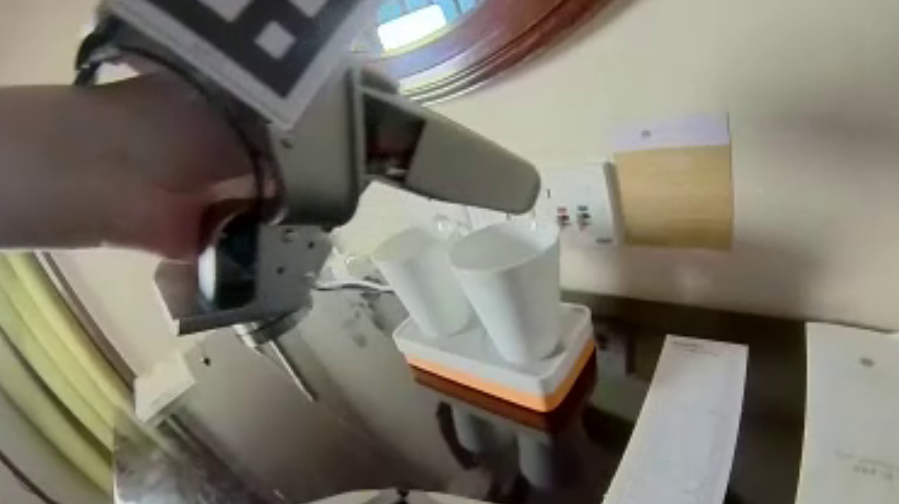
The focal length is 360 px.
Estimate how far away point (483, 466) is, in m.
0.264
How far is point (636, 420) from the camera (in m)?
0.239
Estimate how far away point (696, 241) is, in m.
0.280
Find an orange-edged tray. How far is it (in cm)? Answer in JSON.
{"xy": [502, 371], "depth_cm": 28.6}
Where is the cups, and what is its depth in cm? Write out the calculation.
Pixel: (507, 279)
Edge pixels: (465, 295), (557, 291)
Apparent span = √((557 − 465)² + (295 − 291)²) = 92 px
True span ≈ 6.5 cm
Distance from the camera = focal length × true span ÷ apparent span = 360 × 6.5 ÷ 92 = 25.4 cm
